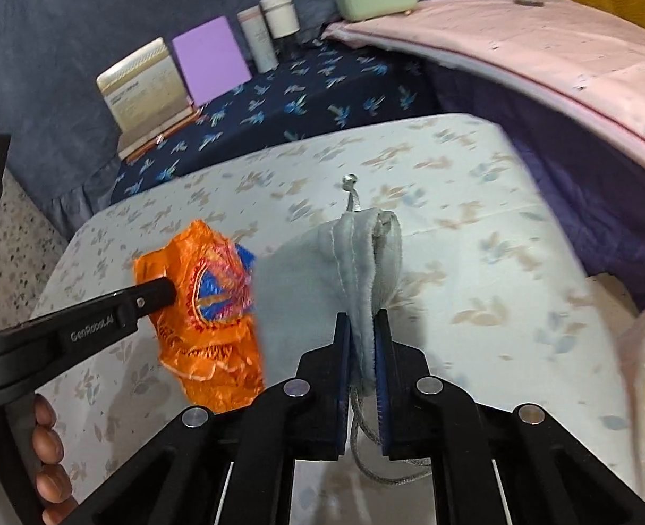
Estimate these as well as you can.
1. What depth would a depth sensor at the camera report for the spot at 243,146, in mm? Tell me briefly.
554mm from the camera.
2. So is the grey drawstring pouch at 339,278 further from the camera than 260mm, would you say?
No
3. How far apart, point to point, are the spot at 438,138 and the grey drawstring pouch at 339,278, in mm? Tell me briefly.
244mm
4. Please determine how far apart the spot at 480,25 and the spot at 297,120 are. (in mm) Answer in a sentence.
I get 410mm.
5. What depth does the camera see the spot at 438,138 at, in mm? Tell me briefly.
Around 297mm.
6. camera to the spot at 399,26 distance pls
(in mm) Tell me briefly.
About 497mm from the camera.
